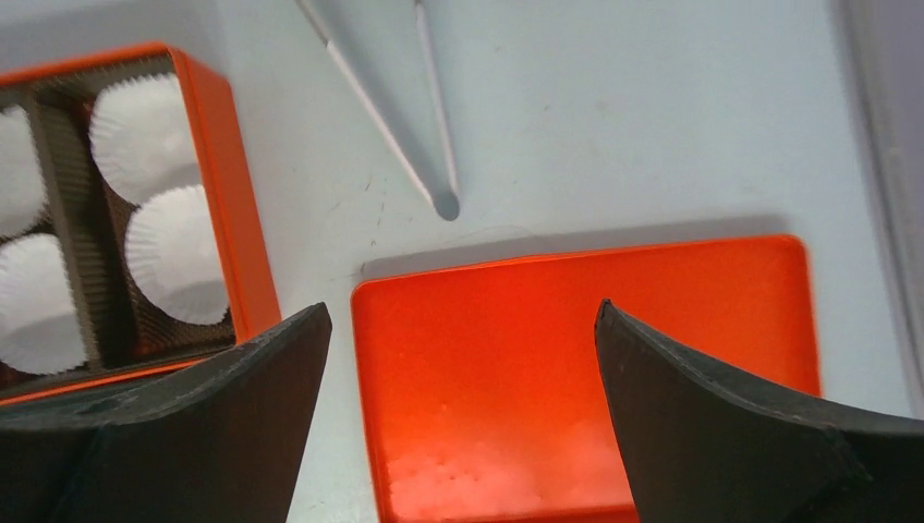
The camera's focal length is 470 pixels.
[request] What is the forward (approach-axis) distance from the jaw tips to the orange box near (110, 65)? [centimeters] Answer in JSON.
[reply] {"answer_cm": 20.0}
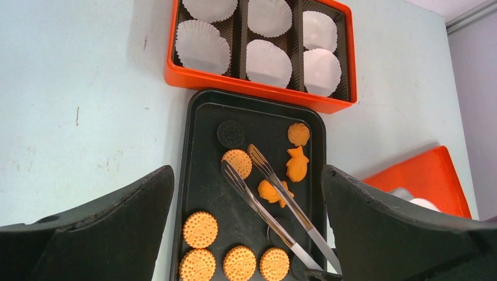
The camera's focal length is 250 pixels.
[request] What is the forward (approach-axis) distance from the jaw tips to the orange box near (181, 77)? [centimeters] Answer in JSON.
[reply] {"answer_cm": 20.5}
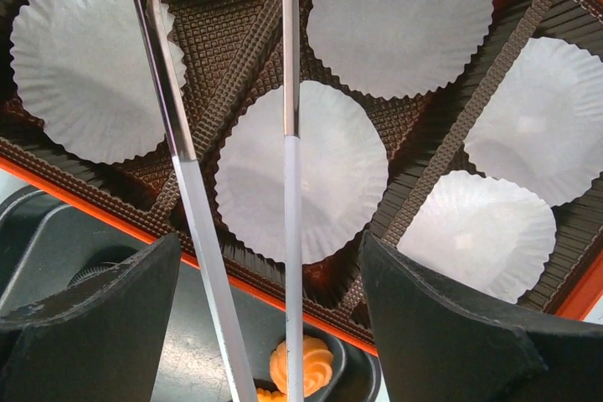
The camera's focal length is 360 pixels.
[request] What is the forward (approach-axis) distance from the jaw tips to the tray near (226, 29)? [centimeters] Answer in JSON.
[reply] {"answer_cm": 9.7}
